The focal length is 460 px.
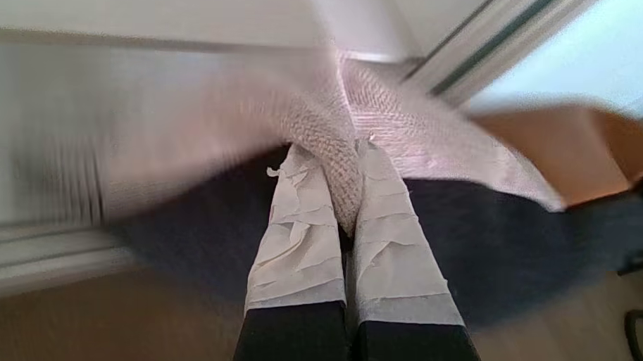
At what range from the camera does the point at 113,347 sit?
77.2cm

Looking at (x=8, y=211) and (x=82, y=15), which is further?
(x=8, y=211)

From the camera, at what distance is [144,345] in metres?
0.802

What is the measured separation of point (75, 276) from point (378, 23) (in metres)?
0.664

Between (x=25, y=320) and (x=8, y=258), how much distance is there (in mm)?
109

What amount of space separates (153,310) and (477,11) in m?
0.740

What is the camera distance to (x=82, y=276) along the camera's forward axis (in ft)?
2.611

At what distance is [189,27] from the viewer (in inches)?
21.33

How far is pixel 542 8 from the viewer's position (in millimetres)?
602

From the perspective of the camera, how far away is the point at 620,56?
2.756 feet

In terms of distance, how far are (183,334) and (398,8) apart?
2.276ft

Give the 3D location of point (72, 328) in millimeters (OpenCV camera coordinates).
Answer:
(-423, 252, 751)

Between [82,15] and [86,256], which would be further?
[86,256]

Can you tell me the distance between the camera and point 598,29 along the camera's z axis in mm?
694

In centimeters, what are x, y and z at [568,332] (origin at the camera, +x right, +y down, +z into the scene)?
(84.9, 52.4, 163.4)

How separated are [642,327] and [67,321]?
196.6cm

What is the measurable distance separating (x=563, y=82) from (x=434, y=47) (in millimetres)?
296

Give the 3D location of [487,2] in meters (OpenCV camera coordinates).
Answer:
(0.223, -0.240, 0.623)

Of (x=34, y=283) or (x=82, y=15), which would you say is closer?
(x=82, y=15)

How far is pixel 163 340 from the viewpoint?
0.825 meters

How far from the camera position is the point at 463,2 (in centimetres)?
65.0
